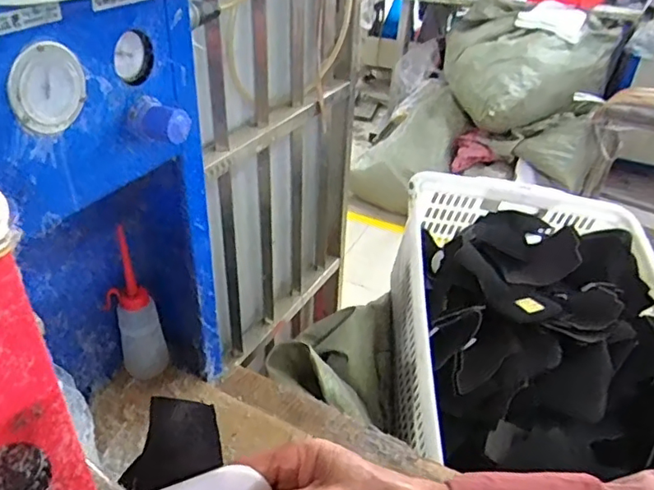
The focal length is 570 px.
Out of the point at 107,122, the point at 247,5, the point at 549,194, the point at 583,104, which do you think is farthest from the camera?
the point at 583,104

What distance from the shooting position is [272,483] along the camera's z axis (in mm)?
343

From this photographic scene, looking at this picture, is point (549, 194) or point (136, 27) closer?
point (136, 27)

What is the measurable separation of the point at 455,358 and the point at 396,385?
11.6 centimetres

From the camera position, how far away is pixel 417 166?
2327 mm

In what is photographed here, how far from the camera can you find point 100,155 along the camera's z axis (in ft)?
1.373

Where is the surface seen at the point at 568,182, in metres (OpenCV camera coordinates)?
(0.862, -0.223, 2.112)

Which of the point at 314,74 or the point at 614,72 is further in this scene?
the point at 614,72

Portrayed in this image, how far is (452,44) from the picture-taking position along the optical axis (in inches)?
93.99

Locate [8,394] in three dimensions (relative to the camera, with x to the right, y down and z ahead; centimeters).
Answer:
(-9.6, 4.5, 16.4)

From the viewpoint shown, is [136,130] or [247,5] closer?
[136,130]

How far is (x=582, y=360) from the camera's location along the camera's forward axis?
82.7cm

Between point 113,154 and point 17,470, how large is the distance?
1.053 ft

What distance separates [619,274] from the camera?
927 millimetres

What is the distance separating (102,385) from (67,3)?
438 mm

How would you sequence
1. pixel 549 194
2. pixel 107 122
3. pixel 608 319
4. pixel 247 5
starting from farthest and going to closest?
pixel 549 194, pixel 608 319, pixel 247 5, pixel 107 122

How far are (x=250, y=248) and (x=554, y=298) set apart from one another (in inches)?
19.53

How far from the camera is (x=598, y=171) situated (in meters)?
2.115

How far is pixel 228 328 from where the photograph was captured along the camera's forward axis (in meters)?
0.953

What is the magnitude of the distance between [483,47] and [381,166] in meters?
0.613

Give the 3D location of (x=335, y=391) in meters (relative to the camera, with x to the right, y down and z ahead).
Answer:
(0.010, 0.189, 0.733)

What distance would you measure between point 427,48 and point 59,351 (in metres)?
2.245

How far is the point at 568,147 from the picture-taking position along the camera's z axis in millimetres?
1978
